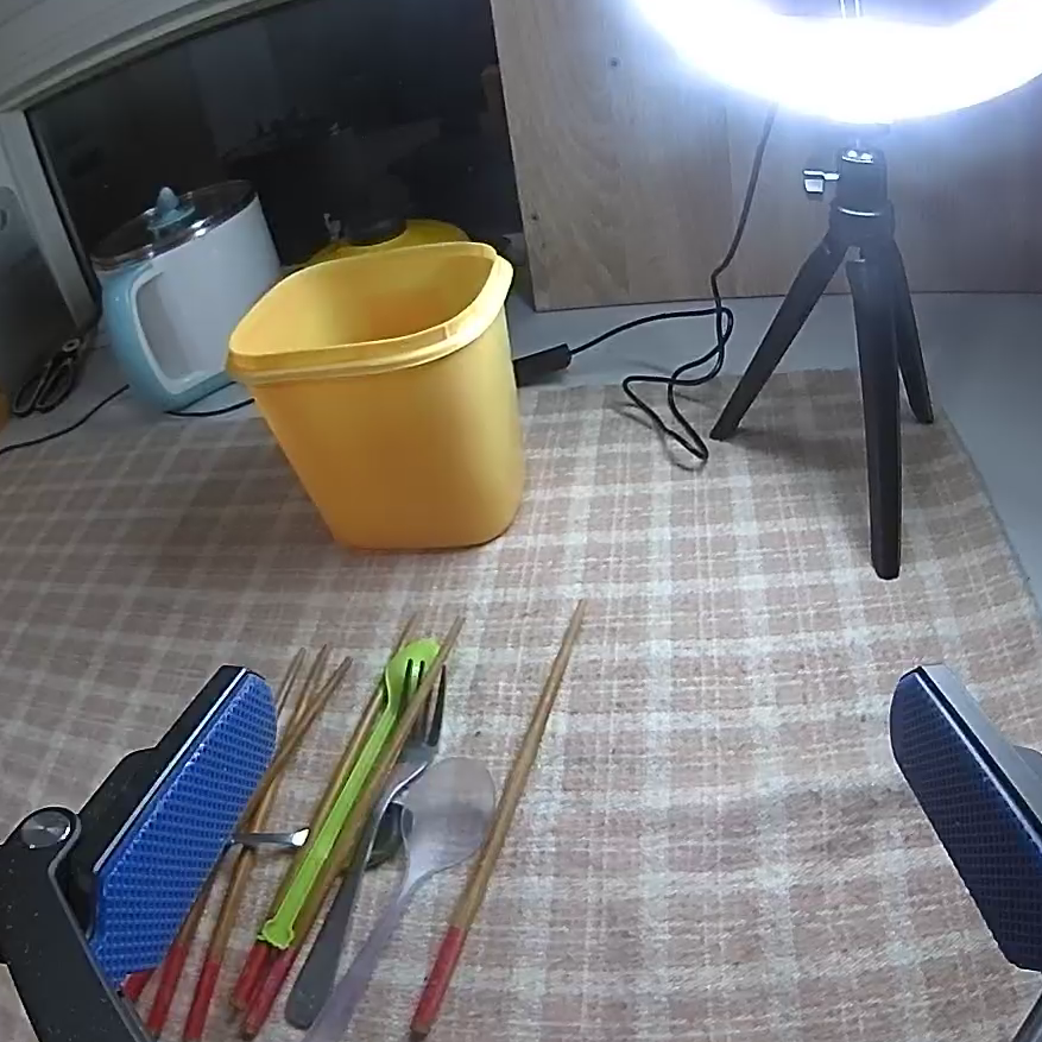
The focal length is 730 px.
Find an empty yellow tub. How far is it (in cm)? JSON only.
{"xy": [398, 396], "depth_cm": 32.9}
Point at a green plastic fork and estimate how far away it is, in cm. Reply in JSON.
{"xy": [351, 788], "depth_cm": 28.8}
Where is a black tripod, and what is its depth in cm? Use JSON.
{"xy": [872, 336], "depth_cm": 32.3}
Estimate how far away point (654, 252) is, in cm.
58.3
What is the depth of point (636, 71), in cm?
50.3
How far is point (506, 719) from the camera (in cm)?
31.7
